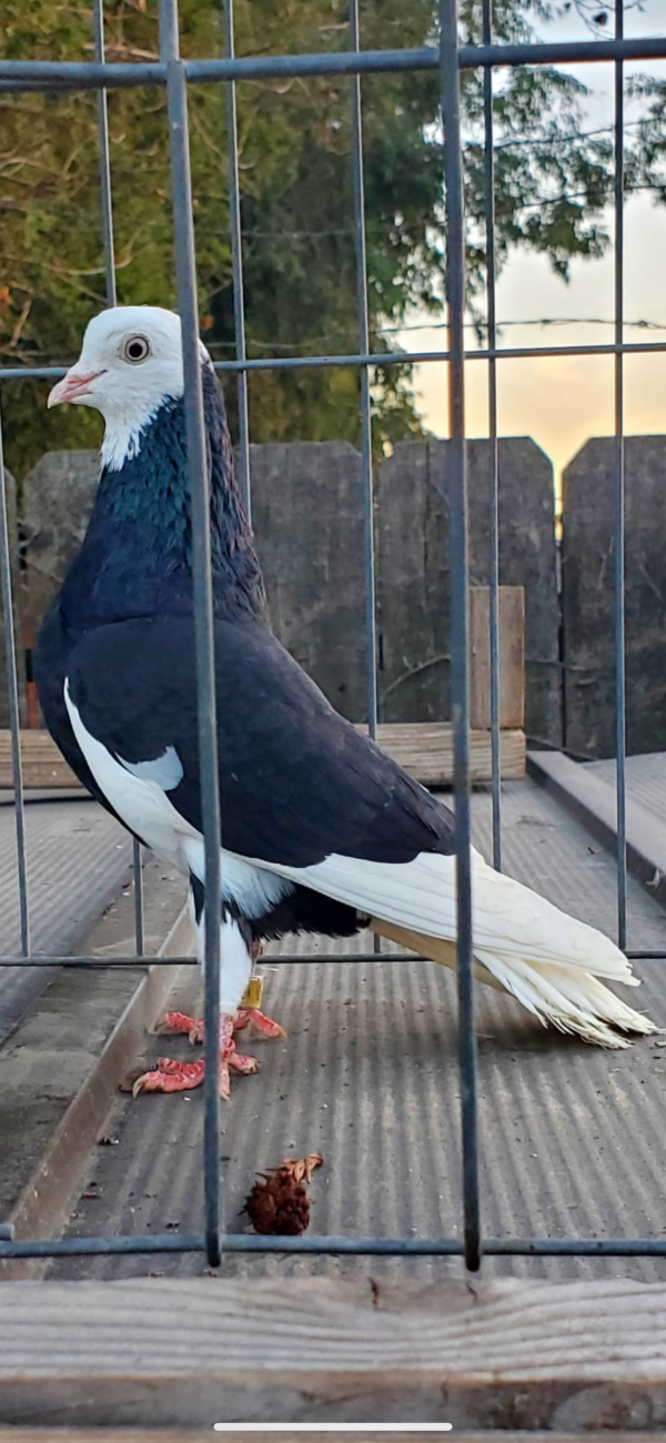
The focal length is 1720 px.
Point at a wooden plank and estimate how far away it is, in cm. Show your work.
Location: (505, 657)
Edge pixels: (501, 586), (501, 726)
Span in pixels = 726 − 586 = 140 px
True span ≈ 8.5 cm
Distance = focal length × true span / span in pixels = 1720 × 8.5 / 140 = 104.4 cm
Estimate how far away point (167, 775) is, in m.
0.527
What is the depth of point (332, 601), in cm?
122.7
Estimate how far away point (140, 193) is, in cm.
139.2
